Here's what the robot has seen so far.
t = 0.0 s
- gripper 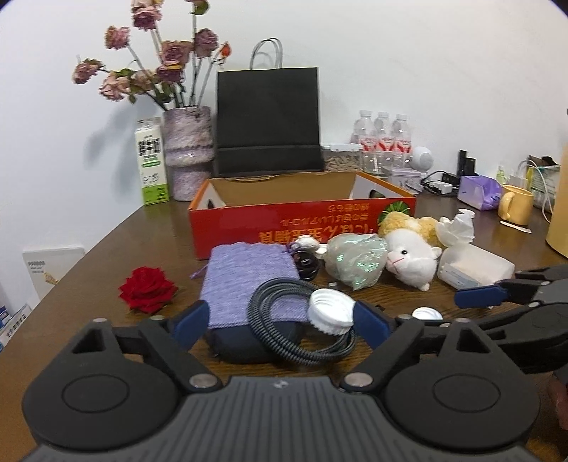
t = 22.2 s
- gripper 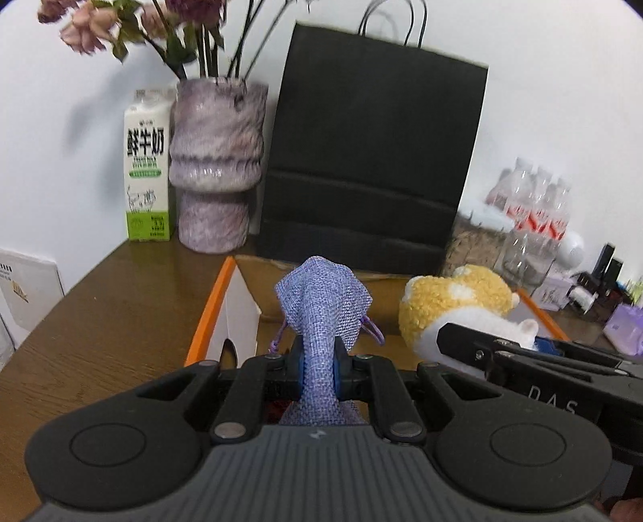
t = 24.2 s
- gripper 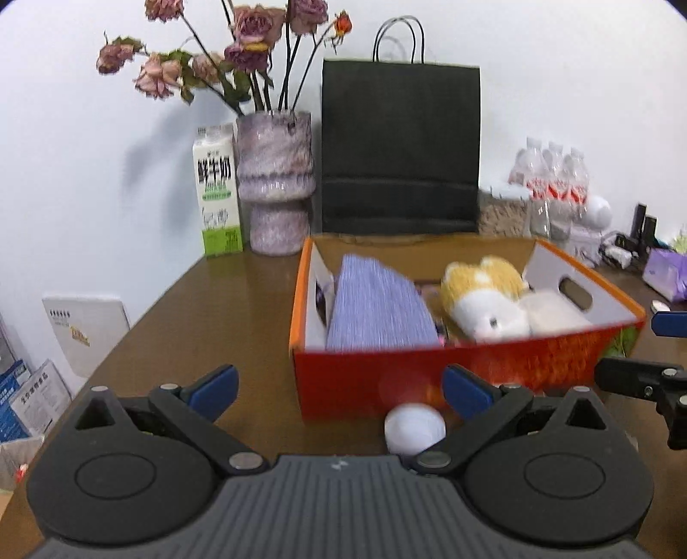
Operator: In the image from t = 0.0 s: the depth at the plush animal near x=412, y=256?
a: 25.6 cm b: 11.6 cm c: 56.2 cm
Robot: a: 25.6 cm
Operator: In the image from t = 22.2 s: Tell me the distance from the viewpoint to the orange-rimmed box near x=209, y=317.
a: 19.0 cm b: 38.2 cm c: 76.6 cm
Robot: a: 19.0 cm
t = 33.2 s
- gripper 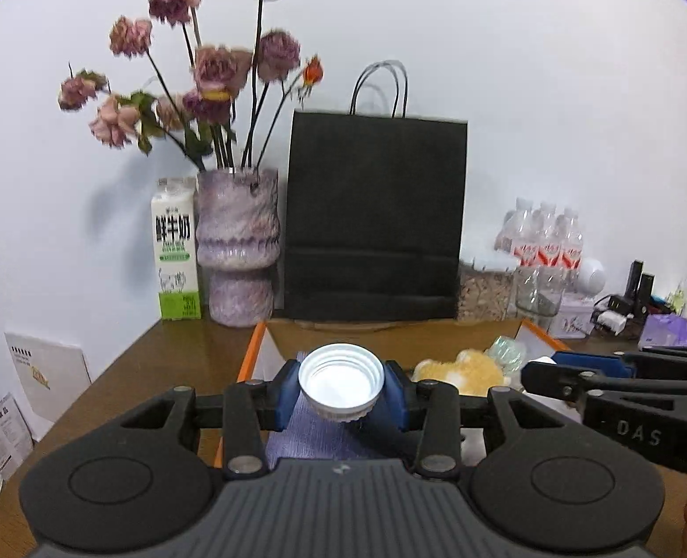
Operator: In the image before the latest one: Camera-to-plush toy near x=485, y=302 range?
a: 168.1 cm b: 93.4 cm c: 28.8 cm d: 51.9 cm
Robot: c: 28.8 cm
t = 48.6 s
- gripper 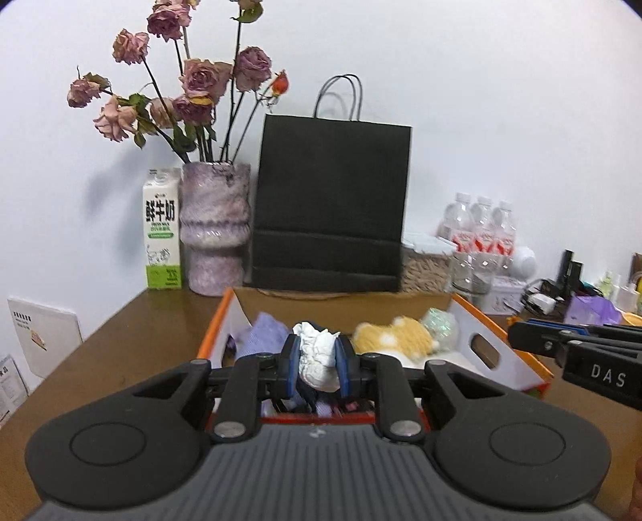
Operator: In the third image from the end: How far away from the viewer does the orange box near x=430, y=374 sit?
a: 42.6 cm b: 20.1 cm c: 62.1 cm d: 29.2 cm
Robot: b: 20.1 cm
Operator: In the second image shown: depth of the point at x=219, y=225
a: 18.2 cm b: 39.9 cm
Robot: b: 39.9 cm
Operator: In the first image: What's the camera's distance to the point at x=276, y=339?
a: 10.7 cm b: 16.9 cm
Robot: b: 16.9 cm
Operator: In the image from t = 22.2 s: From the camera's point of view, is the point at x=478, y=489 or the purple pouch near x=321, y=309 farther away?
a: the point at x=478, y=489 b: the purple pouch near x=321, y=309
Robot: b: the purple pouch near x=321, y=309
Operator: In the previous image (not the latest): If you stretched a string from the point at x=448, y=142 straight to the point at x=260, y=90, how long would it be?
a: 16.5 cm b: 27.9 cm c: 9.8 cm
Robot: b: 27.9 cm
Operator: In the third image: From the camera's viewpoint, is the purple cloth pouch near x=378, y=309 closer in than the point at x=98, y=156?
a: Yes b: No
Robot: a: Yes
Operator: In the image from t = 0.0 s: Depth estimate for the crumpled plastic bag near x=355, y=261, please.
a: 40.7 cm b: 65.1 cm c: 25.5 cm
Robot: c: 25.5 cm
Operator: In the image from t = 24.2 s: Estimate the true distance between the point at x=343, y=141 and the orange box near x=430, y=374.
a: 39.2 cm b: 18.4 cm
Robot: a: 39.2 cm
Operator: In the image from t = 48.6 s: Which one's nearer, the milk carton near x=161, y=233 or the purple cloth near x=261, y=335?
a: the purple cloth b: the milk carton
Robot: a: the purple cloth
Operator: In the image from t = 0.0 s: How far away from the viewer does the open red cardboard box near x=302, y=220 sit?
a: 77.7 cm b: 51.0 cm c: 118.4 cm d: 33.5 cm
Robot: d: 33.5 cm
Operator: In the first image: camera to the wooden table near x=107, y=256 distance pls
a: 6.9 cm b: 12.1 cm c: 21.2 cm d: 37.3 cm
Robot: d: 37.3 cm
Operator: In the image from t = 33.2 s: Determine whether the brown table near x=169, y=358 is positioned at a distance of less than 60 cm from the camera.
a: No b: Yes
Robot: b: Yes
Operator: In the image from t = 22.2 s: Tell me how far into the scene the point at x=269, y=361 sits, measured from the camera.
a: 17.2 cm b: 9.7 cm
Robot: b: 9.7 cm
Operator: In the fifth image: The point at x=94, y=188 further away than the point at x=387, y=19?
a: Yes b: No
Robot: a: Yes
